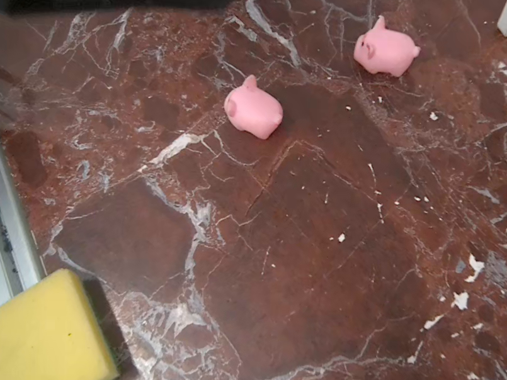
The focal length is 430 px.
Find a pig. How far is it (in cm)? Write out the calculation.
Location: (387, 49)
Endpoints: (364, 34), (407, 68)
Size in pixels = √((407 - 364)² + (68 - 34)²) = 55 px
Actual size ≈ 4.1 cm
Distance from the camera = focal length · actual size / size in pixels = 430 · 4.1 / 55 = 32.1 cm
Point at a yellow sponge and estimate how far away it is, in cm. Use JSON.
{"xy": [1, 377], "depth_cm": 23.9}
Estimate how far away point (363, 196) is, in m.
0.301
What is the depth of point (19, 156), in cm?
32.9
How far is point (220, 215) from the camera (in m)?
0.300
